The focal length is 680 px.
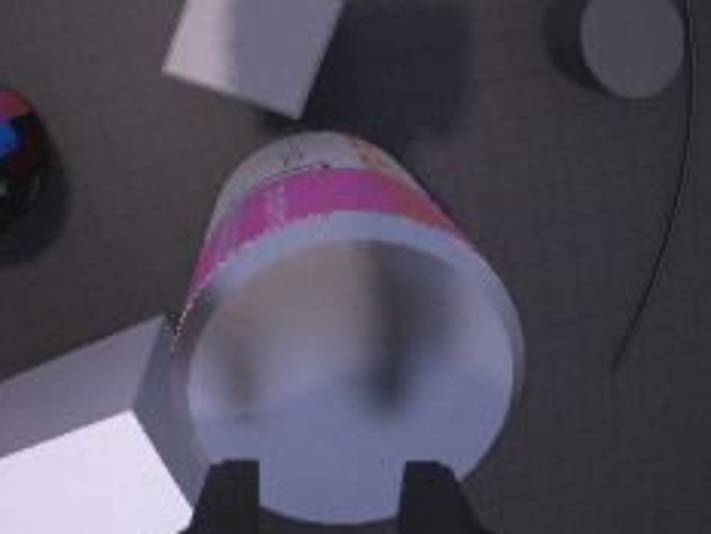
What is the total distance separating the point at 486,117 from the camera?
0.746 ft

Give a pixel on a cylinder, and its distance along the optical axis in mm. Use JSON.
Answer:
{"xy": [614, 38], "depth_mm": 192}

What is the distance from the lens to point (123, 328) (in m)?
0.24

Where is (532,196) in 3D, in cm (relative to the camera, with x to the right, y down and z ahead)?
(6.4, -2.6, 23.9)

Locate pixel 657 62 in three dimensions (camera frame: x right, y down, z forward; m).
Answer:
(0.096, -0.067, 0.195)

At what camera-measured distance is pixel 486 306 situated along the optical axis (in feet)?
0.42

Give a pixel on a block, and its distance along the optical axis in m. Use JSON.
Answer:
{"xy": [251, 35], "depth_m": 0.160}

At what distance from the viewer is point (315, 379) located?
130 mm

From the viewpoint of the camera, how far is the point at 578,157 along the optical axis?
0.23 m

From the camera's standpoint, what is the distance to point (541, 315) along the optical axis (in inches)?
10.06

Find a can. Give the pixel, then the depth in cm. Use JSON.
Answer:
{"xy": [340, 334], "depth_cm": 12.7}

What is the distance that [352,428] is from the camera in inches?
5.29

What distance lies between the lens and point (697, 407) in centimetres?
28.1
